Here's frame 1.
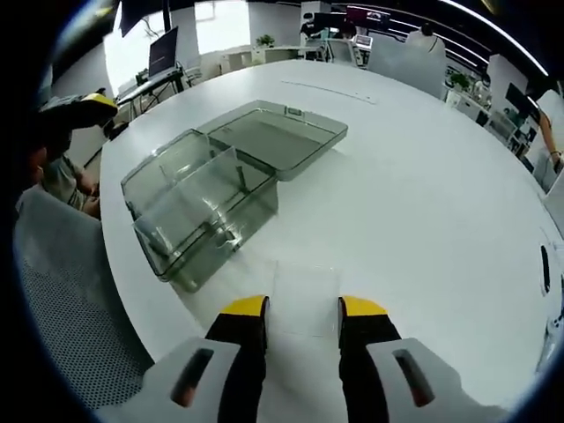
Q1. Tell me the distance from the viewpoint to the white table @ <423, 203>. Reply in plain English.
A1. Estimated at 18.2 cm.

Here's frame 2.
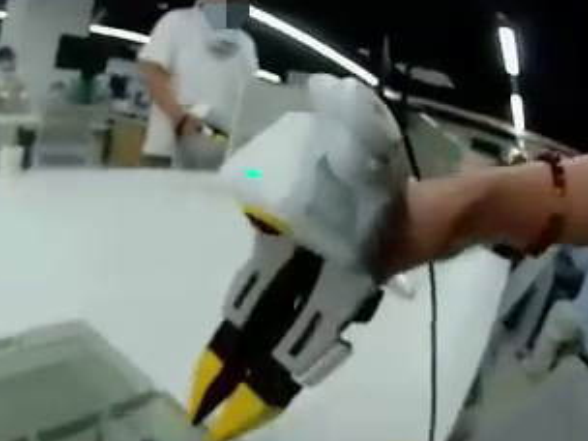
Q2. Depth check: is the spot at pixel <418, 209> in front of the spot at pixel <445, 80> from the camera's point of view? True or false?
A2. true

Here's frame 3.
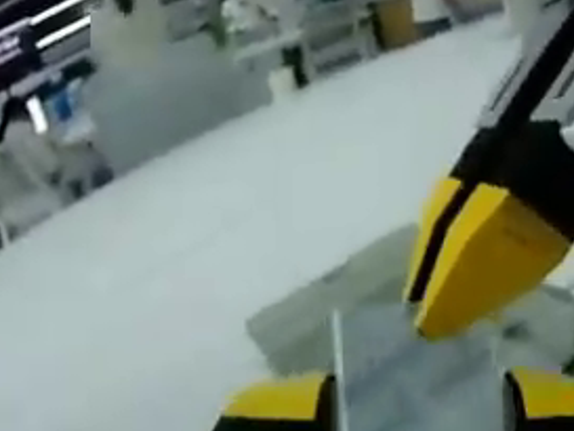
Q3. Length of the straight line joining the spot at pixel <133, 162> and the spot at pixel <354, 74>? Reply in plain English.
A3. That's roughly 65.7 cm.

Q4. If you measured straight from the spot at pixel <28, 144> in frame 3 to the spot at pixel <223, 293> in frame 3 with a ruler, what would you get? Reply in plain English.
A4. Around 199.6 cm, point to point.

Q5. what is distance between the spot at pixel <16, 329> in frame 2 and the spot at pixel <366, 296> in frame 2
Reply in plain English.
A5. 34.7 cm

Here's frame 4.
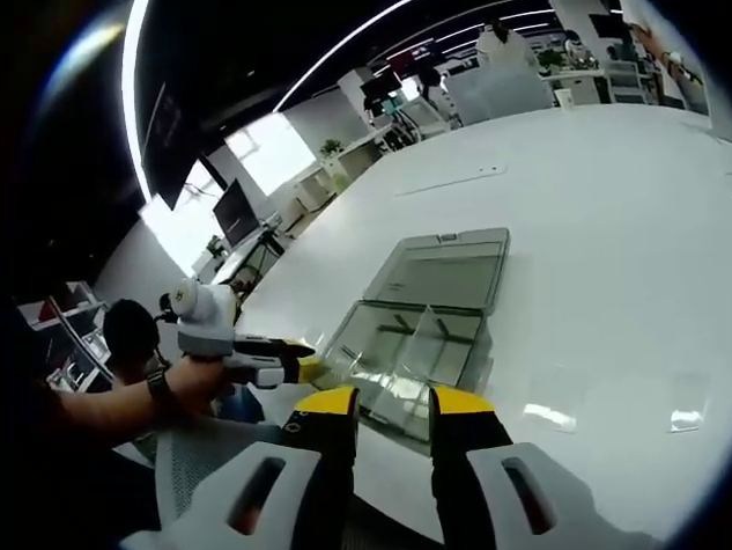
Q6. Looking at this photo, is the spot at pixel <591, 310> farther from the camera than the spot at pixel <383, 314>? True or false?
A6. false

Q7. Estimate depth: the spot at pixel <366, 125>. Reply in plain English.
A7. I'd say 557.7 cm.

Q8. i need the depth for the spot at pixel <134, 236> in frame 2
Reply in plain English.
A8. Around 69.1 cm.

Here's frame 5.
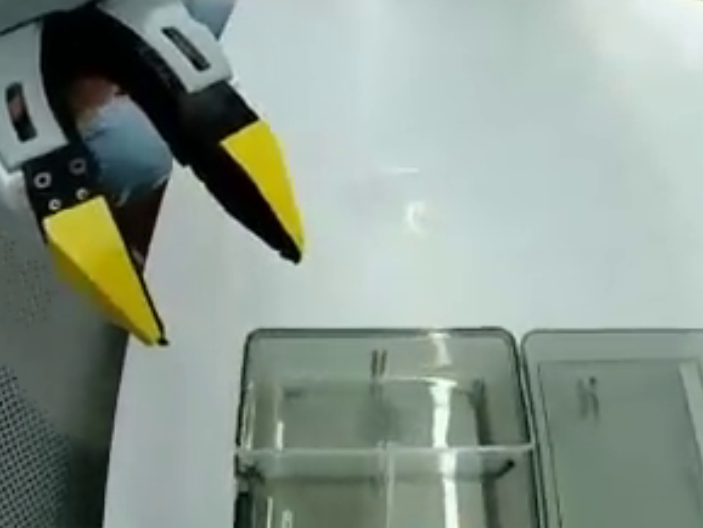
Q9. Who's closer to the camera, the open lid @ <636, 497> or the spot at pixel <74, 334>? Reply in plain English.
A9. The open lid @ <636, 497> sits closer.

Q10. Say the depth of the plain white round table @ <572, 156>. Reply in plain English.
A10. 35.4 cm from the camera.

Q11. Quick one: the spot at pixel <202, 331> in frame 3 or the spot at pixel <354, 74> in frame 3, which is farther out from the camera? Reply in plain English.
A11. I'd go with the spot at pixel <354, 74> in frame 3.

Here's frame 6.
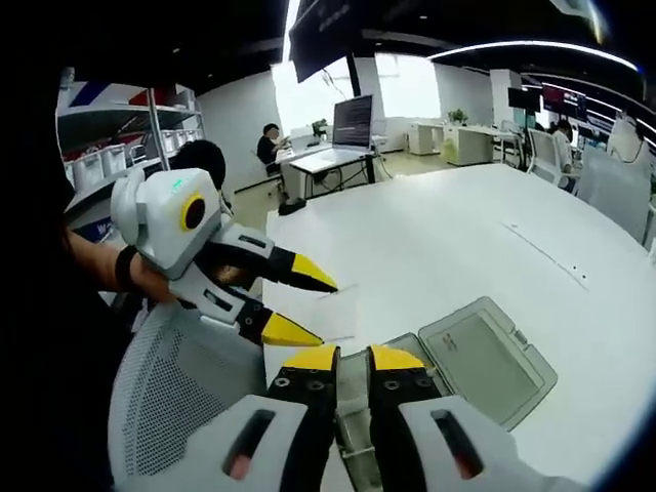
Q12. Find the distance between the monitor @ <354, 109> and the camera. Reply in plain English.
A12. It's roughly 78.7 cm from the lens.

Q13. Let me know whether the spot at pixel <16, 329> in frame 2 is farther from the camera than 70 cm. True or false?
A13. false

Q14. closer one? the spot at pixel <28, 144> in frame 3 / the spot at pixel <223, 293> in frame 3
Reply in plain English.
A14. The spot at pixel <223, 293> in frame 3 is nearer.

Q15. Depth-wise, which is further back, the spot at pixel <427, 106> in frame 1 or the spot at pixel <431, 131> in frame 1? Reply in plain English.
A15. The spot at pixel <427, 106> in frame 1.

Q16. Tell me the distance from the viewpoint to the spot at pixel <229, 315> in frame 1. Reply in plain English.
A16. 7.9 cm.

